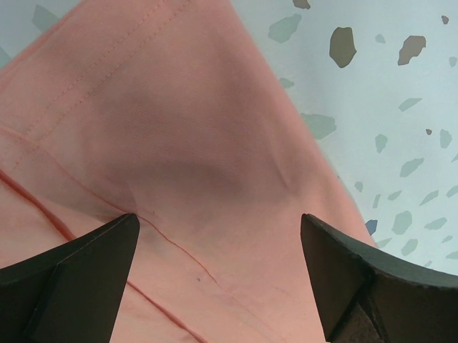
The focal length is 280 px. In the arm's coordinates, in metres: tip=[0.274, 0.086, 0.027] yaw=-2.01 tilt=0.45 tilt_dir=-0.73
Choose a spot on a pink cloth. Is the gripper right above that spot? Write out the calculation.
Pink cloth: at (147, 108)
Spot straight below the gripper: (215, 202)
Offset right in the image: about -0.033 m
Offset up in the image: about 0.055 m
Image right, in the arm's axes = (cos(yaw), sin(yaw)) = (cos(-2.01), sin(-2.01)) = (-0.425, -0.905)
Image up, in the arm's axes = (-sin(yaw), cos(yaw)) = (0.905, -0.425)
Move = offset right * image right + offset up * image up = -0.033 * (-0.425, -0.905) + 0.055 * (0.905, -0.425) = (0.064, 0.006) m
Target = tip + move = (0.274, 0.086) + (0.064, 0.006) = (0.338, 0.092) m
Distance to move = sqrt(0.064^2 + 0.006^2) = 0.064 m
Lined up (within 0.02 m)? 0.064 >= 0.02, so no
